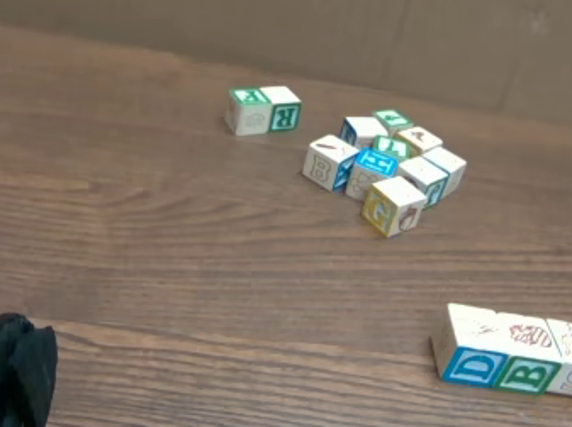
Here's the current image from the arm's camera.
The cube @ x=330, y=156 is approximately 3.6 centimeters in width.
